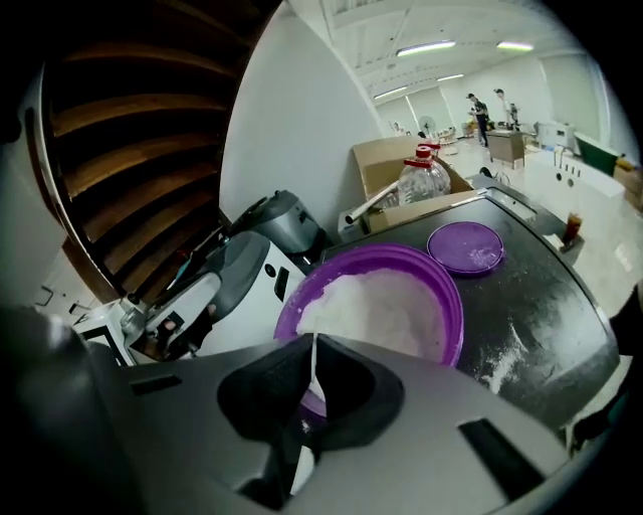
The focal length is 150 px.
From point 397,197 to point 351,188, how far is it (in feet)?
2.058

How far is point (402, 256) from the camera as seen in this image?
0.145 meters

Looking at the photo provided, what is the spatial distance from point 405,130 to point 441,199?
223.50 inches

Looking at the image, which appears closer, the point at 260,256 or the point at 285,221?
the point at 260,256

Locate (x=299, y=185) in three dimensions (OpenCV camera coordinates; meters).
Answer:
(-0.161, -0.677, 1.273)

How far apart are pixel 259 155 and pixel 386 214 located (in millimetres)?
1182

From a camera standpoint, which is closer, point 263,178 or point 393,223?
point 393,223

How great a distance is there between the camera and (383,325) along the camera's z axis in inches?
5.86

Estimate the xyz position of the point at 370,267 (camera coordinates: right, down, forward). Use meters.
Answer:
(0.064, 0.007, 0.179)

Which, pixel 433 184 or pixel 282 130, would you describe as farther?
pixel 282 130

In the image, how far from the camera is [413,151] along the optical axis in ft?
2.670

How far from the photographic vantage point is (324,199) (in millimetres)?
1335

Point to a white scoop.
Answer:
[313,369]

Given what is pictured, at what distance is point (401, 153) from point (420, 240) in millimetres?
915

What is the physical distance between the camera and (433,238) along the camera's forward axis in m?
0.306

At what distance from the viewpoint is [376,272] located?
176 millimetres

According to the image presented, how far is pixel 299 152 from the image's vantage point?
3.546 feet

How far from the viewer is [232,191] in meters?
1.333

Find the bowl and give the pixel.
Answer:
[451,303]
